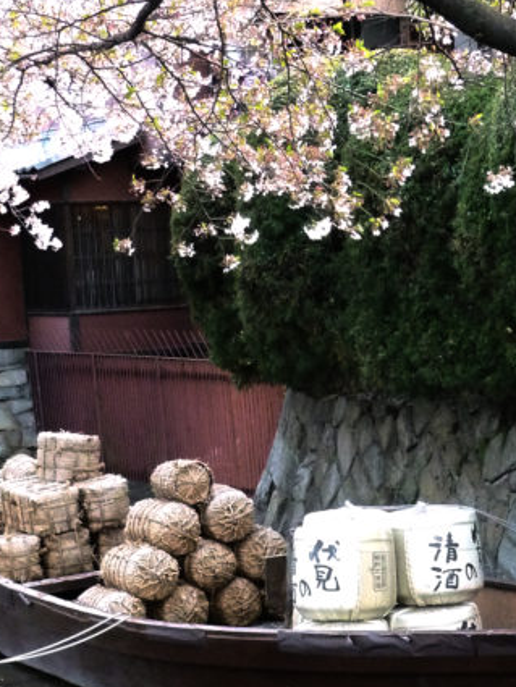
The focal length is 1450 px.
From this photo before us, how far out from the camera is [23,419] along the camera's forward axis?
2326 cm

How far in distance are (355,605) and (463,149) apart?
13.6 ft

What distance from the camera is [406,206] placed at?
12.0m

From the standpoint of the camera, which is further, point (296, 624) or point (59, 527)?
point (59, 527)

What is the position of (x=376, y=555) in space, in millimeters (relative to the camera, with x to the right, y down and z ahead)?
(757, 1364, 9272)

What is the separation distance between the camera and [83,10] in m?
9.17

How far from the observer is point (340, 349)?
13.6 meters

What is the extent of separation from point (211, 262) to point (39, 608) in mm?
4760

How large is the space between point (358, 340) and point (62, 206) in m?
9.73

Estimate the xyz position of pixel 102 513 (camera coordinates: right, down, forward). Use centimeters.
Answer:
(-136, 149, 1280)

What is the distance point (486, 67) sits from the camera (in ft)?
38.0

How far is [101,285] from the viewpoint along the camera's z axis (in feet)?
73.0

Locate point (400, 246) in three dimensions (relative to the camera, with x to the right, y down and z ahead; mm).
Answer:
(1203, -815, 12321)

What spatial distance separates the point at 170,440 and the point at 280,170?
397 inches

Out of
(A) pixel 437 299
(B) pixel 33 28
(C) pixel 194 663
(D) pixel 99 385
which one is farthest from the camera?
(D) pixel 99 385

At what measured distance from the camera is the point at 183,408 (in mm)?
18590

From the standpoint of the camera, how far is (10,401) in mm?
23229

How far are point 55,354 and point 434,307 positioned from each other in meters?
11.0

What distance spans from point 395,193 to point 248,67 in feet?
9.14

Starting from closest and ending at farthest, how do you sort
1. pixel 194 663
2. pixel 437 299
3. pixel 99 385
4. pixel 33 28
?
1. pixel 33 28
2. pixel 194 663
3. pixel 437 299
4. pixel 99 385

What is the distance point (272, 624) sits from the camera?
38.0ft

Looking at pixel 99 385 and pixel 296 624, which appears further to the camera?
pixel 99 385

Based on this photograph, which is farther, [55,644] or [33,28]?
[55,644]
